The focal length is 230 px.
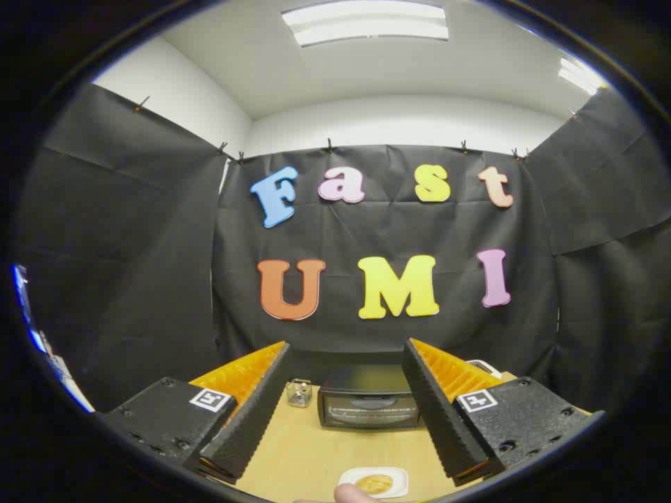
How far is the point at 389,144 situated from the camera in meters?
1.19

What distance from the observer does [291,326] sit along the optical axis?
913 millimetres

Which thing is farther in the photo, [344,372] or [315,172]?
[315,172]

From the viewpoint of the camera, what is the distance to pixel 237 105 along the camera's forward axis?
1733 millimetres

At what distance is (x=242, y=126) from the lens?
6.154 feet

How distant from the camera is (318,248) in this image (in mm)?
1018

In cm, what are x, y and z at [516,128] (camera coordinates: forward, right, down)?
(128.2, 172.7, -140.8)

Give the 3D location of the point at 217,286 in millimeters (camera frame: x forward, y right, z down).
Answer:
(957, -570, 186)

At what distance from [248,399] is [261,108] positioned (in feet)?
8.95

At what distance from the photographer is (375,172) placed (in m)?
1.11

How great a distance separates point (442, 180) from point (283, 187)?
33.58 inches

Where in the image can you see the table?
(302,447)

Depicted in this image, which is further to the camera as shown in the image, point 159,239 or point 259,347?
point 259,347

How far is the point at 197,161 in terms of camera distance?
897 mm

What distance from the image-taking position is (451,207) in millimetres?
1022

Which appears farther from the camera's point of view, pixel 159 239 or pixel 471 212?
pixel 471 212

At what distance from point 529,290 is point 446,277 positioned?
0.51 metres

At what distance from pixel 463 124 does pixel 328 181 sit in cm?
146.2
